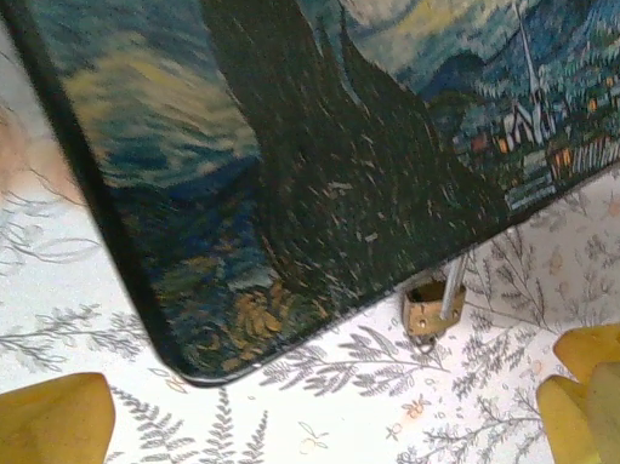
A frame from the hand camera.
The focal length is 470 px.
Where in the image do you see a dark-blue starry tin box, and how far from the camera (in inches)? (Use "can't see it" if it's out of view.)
column 311, row 86, 4.8 in

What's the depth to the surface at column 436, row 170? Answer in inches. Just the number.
5.5

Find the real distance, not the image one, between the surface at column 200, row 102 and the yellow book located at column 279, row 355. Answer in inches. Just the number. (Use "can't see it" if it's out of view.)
can't see it

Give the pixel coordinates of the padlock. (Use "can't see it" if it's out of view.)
column 434, row 308

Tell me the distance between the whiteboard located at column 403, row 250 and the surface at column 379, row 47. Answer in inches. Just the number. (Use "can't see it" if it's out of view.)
can't see it

